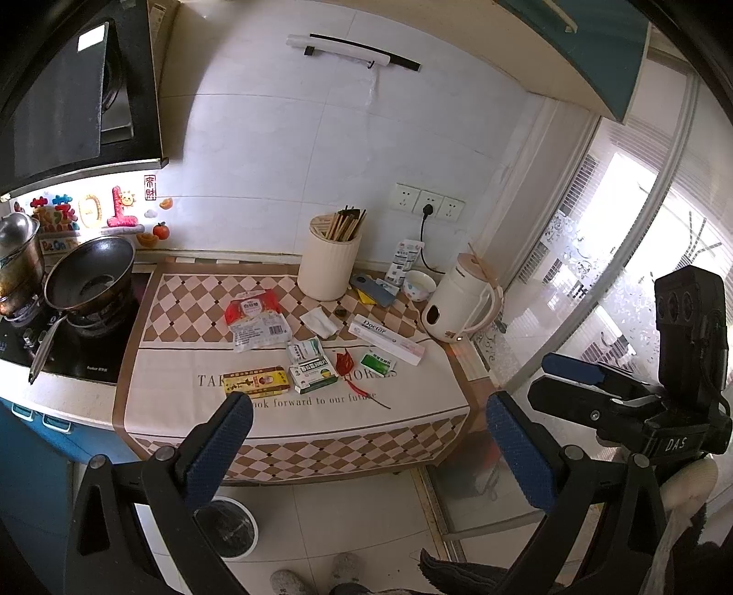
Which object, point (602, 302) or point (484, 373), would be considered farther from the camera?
point (484, 373)

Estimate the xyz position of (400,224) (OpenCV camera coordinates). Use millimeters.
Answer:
(109, -279, 893)

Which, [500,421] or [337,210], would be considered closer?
[500,421]

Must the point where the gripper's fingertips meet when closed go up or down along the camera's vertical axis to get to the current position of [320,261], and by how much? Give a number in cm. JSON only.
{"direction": "up", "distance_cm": 16.3}

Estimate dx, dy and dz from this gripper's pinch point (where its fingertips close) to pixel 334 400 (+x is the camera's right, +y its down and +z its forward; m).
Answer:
(-0.073, 0.169, 0.468)

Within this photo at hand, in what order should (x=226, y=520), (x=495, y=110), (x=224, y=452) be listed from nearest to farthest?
(x=224, y=452)
(x=495, y=110)
(x=226, y=520)

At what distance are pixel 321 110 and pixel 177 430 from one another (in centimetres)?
80.8

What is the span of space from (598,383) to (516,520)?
0.873 m

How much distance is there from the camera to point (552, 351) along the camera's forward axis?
2.240 feet

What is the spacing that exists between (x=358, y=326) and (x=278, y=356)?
227 mm

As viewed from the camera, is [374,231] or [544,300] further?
[374,231]

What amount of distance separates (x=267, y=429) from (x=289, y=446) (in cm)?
6.6

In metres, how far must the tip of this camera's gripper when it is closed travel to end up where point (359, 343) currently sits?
0.618

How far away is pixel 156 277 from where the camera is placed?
0.675 m

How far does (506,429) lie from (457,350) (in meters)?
0.779

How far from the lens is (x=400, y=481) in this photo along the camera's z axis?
1.203 meters

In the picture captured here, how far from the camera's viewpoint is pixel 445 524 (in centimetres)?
98.8

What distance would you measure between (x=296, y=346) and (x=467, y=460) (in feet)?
2.697

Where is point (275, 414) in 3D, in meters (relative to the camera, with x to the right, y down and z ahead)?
(-0.192, 0.220, 0.531)

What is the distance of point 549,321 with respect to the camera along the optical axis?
0.698 m

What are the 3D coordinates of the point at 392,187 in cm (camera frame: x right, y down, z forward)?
(7.5, -36.7, 78.5)

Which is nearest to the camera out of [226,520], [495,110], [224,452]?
[224,452]

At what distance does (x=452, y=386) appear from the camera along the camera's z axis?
28.31 inches

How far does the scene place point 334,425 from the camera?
21.85 inches

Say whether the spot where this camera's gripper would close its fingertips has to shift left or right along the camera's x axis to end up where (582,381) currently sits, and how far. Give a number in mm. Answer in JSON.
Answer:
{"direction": "right", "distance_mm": 183}

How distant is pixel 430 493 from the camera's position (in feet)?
3.687

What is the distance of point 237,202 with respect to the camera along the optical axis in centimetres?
69.7
